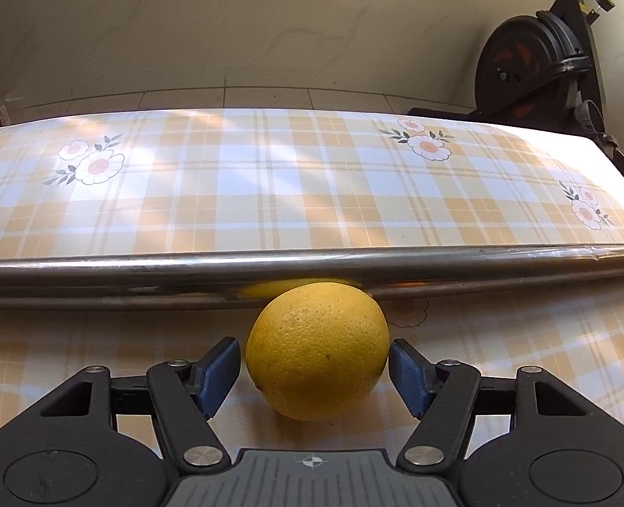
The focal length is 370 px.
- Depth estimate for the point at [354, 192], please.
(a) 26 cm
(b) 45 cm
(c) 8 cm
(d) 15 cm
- a
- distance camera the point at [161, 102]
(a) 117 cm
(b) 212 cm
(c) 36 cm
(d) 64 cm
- a
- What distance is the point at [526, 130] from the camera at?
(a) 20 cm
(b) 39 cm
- b
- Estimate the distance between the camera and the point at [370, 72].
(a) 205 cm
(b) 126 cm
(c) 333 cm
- b
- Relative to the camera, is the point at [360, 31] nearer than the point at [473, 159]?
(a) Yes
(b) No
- b
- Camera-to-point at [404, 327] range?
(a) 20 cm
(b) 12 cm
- a
